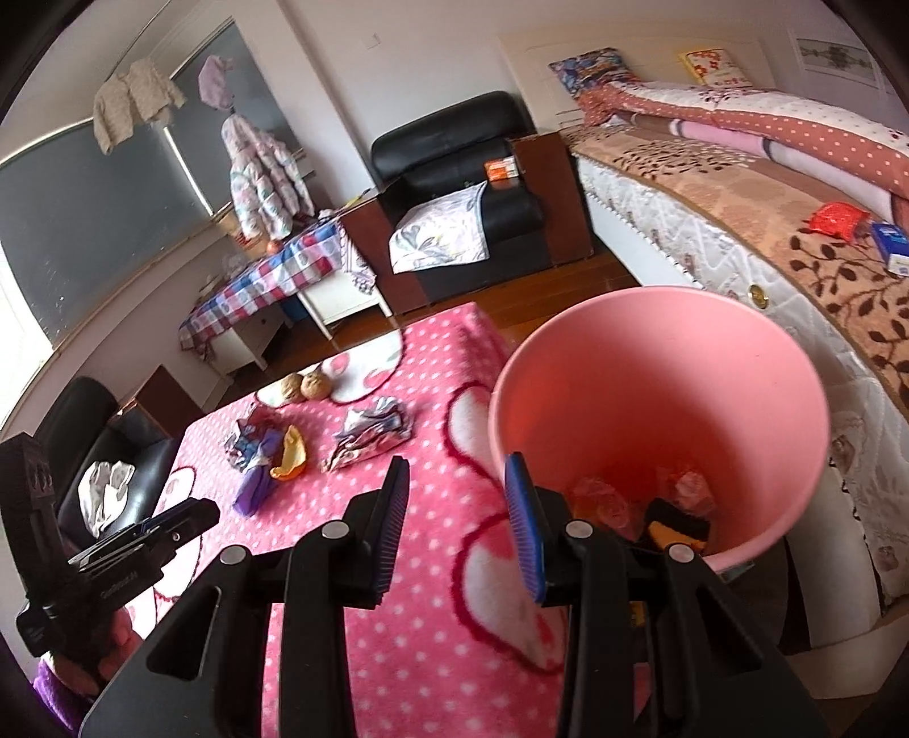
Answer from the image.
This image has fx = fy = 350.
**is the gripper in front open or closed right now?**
the gripper is open, with a gap between its two jaws.

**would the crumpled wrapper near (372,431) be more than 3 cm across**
Yes

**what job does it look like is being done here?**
clearing trash off the table

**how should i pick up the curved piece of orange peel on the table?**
pinch it gently by an edge

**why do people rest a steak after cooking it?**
so the juices stay in the meat

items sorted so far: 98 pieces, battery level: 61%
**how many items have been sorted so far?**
98 pieces

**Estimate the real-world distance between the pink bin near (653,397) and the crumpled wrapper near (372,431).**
25.3 cm

